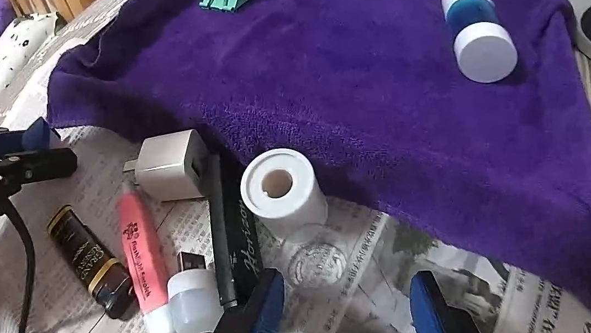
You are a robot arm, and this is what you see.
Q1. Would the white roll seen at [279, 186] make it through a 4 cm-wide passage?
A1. yes

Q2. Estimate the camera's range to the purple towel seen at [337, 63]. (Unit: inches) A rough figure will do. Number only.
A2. 8

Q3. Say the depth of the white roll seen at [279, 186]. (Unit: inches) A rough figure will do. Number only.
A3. 5

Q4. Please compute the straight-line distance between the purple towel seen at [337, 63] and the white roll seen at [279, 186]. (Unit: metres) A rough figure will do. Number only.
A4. 0.10

